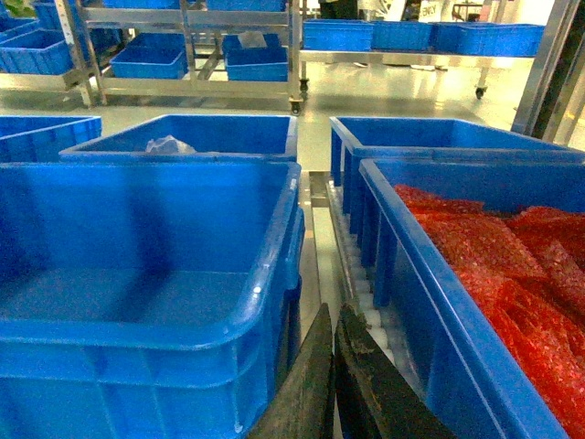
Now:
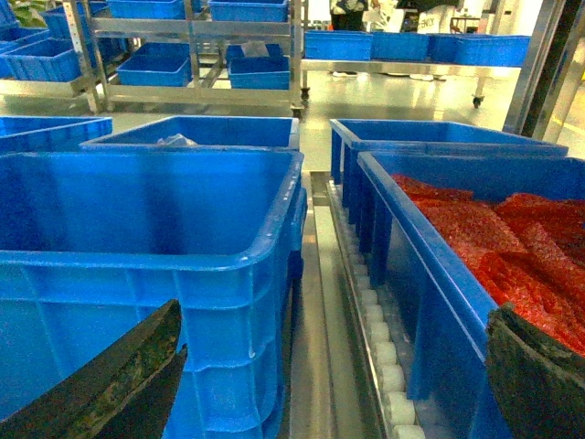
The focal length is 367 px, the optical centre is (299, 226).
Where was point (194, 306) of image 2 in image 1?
[165, 384]
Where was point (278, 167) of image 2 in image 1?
[273, 180]
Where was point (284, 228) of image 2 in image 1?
[277, 268]
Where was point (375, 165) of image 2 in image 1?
[378, 177]
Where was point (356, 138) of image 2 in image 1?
[357, 143]
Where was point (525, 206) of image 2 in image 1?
[541, 221]
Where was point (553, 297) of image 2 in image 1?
[580, 335]
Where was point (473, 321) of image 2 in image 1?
[507, 416]
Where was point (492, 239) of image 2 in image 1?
[507, 260]
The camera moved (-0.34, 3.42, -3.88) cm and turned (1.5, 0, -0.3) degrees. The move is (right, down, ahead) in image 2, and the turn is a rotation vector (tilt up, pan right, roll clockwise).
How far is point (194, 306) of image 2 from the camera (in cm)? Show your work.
Same point in image 1: (165, 384)
Lens distortion: small
Corrected for the turn = (165, 384) rotated by (-1.5, 0, 0.3) degrees = (163, 395)
Disparity in y = 395 - 306 = 89 px
Pixels from centre = 395 - 226 = 169 px
Depth = (focal length * move down - pixels from centre * move ahead) / disparity = (367 * 3.42 - 169 * (-3.88)) / 89 = (1255.14 - (-655.72)) / 89 = 1910.86 / 89 = 21.5 cm
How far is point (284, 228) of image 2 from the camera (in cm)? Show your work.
Same point in image 1: (277, 268)
Lens distortion: small
Corrected for the turn = (277, 268) rotated by (-1.5, 0, 0.3) degrees = (277, 278)
Disparity in y = 278 - 228 = 50 px
Pixels from centre = 278 - 226 = 52 px
Depth = (focal length * move down - pixels from centre * move ahead) / disparity = (367 * 3.42 - 52 * (-3.88)) / 50 = (1255.14 - (-201.76)) / 50 = 1456.9 / 50 = 29.1 cm
